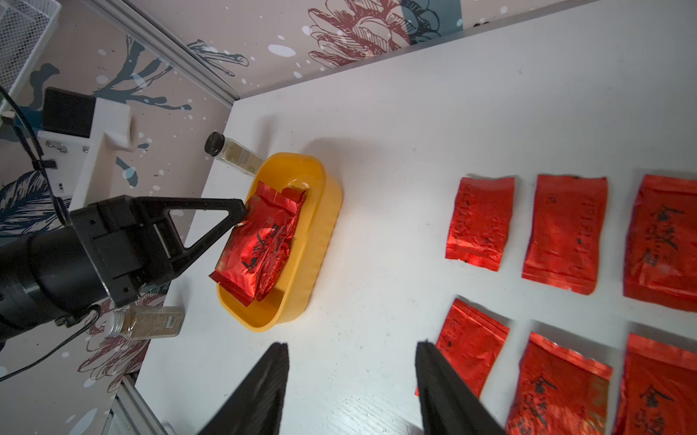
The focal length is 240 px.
> Are your fingers closer to the red foil tea bag @ column 570, row 198 or the yellow plastic storage box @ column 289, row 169?
1. the yellow plastic storage box
2. the red foil tea bag
2. the red foil tea bag
